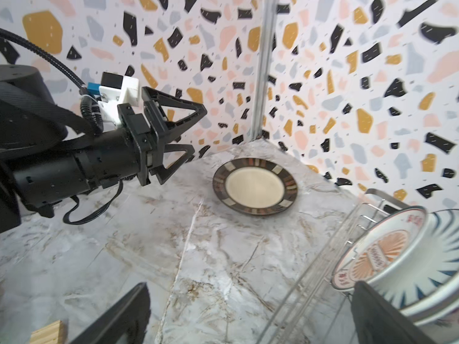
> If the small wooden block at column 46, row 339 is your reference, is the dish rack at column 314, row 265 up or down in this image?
up
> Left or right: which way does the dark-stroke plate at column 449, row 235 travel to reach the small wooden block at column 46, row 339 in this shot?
left
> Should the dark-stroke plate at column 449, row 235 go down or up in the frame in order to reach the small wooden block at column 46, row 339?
down
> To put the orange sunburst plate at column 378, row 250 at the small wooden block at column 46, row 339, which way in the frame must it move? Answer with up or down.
down
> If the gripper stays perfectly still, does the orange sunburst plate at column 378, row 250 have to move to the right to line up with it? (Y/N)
N
